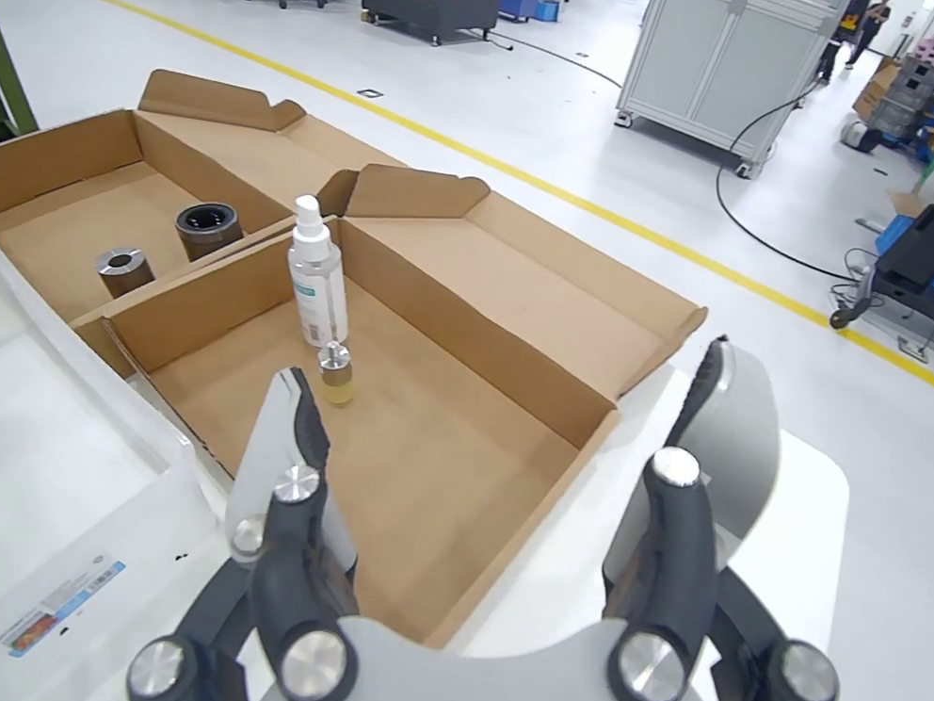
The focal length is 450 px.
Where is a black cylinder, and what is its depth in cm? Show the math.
Position in the image: (207, 229)
Opposite edges: (181, 239), (236, 213)
Span in the image = √((236 − 181)² + (239 − 213)²) = 61 px
True span ≈ 5.0 cm
Distance from the camera = focal length × true span / span in the image = 450 × 5.0 / 61 = 36.9 cm
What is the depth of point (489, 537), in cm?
32.0
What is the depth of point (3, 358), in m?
0.35
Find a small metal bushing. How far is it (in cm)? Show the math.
Position in the image: (122, 268)
Opposite edges: (102, 281), (147, 258)
Span in the image = √((147 − 102)² + (281 − 258)²) = 51 px
True span ≈ 3.9 cm
Distance from the camera = focal length × true span / span in the image = 450 × 3.9 / 51 = 34.4 cm
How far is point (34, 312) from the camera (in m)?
0.28
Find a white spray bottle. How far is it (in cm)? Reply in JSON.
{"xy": [316, 284], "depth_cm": 35.2}
